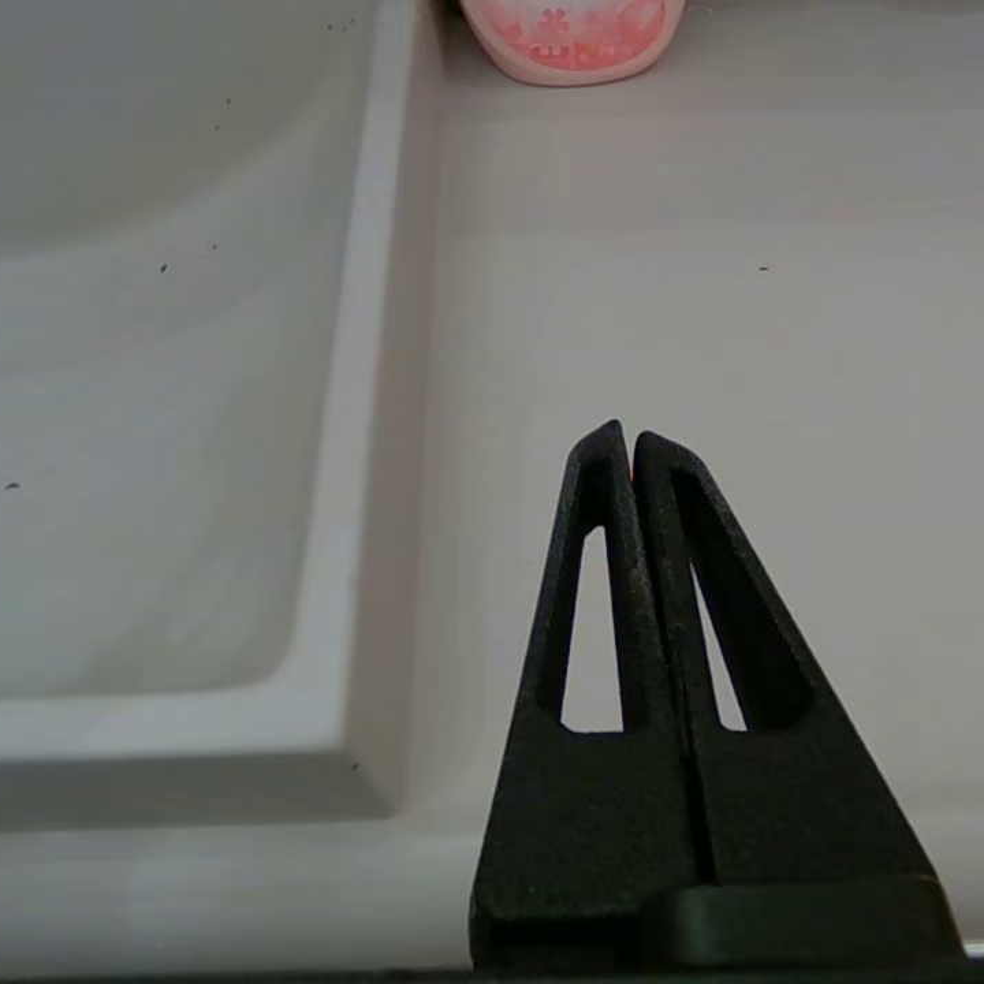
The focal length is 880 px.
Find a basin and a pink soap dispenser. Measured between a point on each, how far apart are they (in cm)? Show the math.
Basin: at (56, 589), depth ~ 33.5 cm
Pink soap dispenser: at (561, 43), depth ~ 38.8 cm
Offset across the image ~ 30.6 cm
Depth offset = 38.8 - 33.5 = 5.3 cm
Distance = sqrt(offset across the image**2 + depth offset**2) = sqrt(30.6**2 + 5.3**2) = 31.1 cm
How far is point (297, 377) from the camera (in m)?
0.341
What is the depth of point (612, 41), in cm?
38.9
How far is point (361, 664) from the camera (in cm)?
23.0
